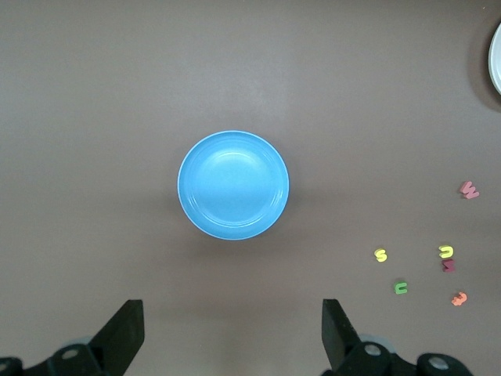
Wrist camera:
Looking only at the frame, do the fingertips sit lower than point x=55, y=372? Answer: no
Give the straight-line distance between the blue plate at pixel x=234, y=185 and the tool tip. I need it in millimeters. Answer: 404 millimetres
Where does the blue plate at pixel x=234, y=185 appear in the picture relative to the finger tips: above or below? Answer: above
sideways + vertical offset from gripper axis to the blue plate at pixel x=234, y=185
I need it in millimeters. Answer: left 24 millimetres, up 39 millimetres
